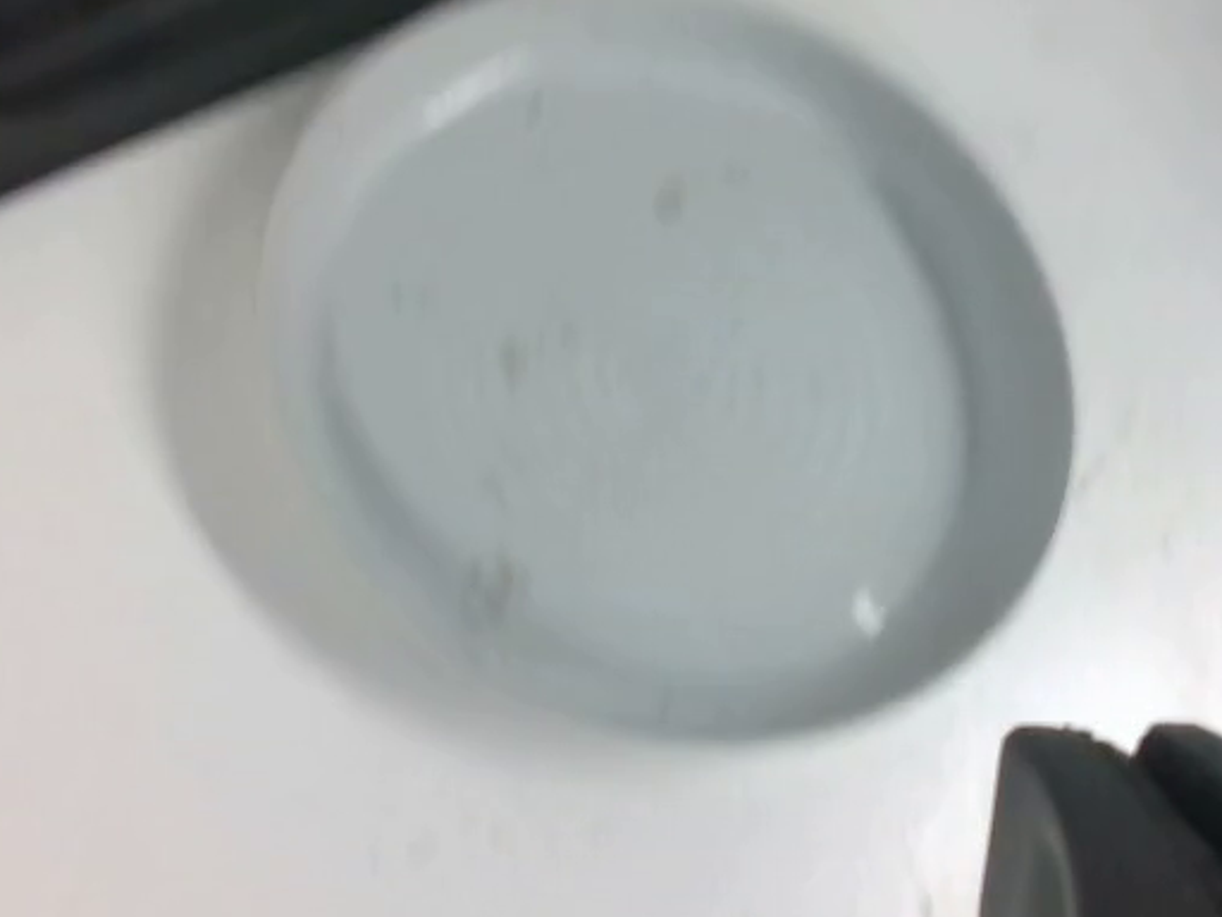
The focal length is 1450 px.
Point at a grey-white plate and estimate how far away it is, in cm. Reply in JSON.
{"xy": [674, 366], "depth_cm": 37.3}
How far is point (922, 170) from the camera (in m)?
0.40
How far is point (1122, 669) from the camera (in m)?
0.38
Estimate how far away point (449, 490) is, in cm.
34.9
